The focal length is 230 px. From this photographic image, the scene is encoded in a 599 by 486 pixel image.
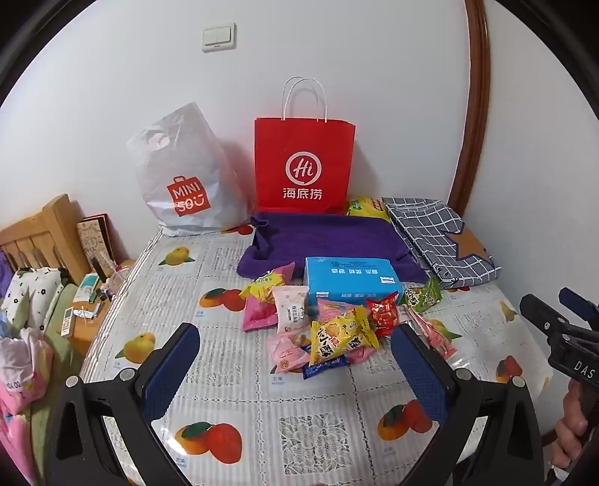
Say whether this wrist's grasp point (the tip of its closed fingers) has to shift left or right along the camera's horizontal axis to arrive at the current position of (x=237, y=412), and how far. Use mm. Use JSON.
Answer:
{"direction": "left", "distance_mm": 69}

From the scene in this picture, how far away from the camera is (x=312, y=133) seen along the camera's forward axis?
0.46 meters

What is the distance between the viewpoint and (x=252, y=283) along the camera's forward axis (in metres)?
0.34

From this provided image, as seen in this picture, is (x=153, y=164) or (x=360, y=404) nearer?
(x=360, y=404)

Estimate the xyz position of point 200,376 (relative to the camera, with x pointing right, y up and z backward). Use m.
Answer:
(-0.126, -0.156, -0.262)

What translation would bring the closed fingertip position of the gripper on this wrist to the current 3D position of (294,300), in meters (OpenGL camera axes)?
(0.000, -0.022, -0.190)

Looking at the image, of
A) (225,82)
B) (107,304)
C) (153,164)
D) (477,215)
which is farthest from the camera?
(477,215)

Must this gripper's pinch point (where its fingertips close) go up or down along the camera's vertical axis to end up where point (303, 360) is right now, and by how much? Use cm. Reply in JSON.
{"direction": "down", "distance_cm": 9.1}

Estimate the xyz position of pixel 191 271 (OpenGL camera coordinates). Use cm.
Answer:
(-20.9, -2.3, -43.4)

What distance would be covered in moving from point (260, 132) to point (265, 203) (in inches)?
7.06

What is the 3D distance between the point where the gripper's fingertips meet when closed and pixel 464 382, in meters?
0.10

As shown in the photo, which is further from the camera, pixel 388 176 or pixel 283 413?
pixel 388 176

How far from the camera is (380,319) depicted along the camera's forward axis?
1.042 feet

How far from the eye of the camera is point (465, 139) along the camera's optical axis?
1.787 ft

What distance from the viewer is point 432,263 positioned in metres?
0.42

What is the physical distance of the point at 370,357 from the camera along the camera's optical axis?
0.30 m

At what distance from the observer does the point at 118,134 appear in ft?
1.53

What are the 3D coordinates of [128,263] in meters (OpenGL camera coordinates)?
(-0.640, -0.013, -0.723)

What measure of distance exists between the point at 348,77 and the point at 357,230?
1.395ft

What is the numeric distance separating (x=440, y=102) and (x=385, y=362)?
0.75 metres

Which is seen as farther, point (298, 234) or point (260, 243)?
point (298, 234)

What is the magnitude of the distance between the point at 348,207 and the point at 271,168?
235 millimetres

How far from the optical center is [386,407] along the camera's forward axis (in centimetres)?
23.5

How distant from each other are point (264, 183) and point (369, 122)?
1.154 feet

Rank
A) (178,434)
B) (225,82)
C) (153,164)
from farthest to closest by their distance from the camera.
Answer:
(225,82) > (153,164) > (178,434)

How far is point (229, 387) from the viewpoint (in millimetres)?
254

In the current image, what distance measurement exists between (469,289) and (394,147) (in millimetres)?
455
